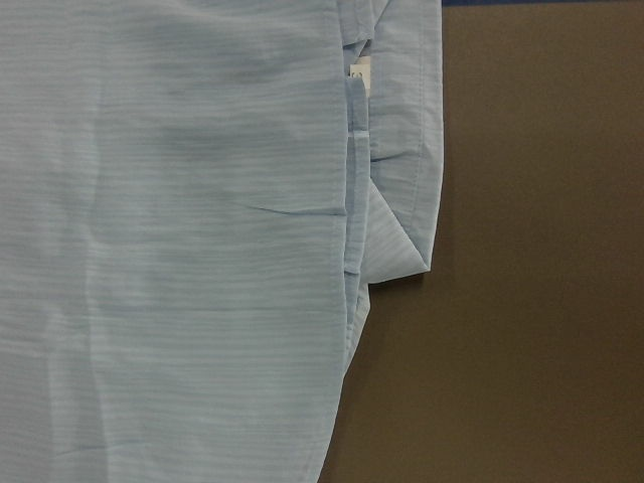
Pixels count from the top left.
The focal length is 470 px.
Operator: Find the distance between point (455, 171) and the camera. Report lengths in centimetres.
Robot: 26.1
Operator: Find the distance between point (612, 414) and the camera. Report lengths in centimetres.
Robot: 24.3
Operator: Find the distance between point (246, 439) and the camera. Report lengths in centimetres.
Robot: 26.4
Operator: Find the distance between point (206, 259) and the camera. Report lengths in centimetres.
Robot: 27.4
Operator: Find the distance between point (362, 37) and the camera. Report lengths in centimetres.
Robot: 26.9
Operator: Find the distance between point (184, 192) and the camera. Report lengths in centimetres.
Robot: 27.8
